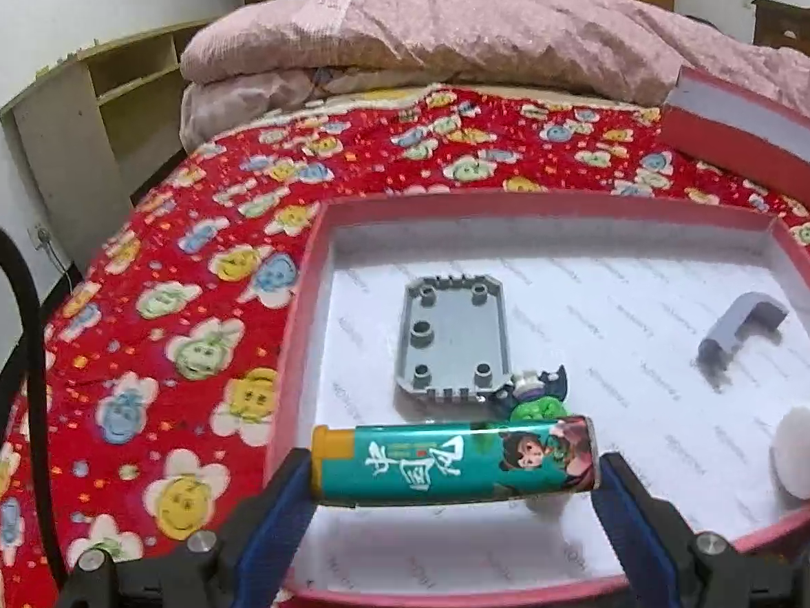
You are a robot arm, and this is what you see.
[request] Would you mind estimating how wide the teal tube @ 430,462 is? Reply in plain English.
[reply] I'd say 0.022m.
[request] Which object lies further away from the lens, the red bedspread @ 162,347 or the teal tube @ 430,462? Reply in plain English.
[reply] It's the red bedspread.
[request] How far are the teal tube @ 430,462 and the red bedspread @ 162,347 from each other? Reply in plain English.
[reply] 0.159m or so.
